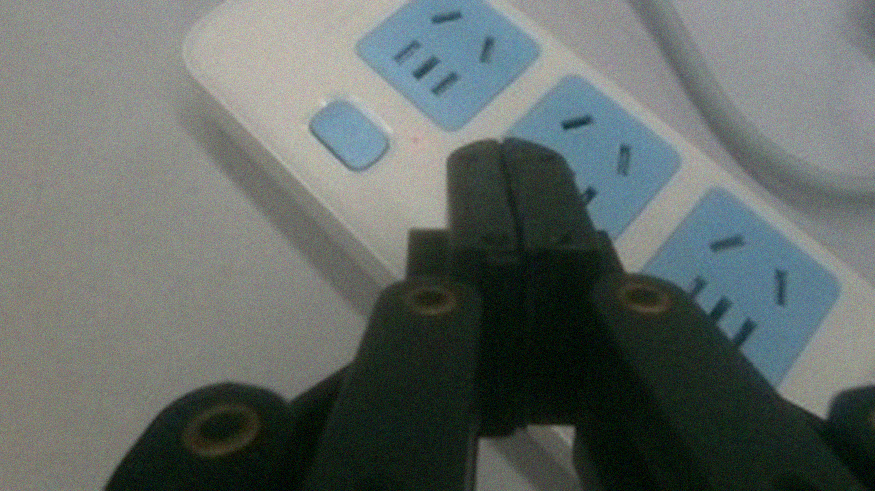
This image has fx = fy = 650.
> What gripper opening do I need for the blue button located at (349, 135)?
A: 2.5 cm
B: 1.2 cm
B: 1.2 cm
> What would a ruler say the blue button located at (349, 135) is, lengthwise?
1.9 cm
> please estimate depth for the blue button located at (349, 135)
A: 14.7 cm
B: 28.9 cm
A: 14.7 cm
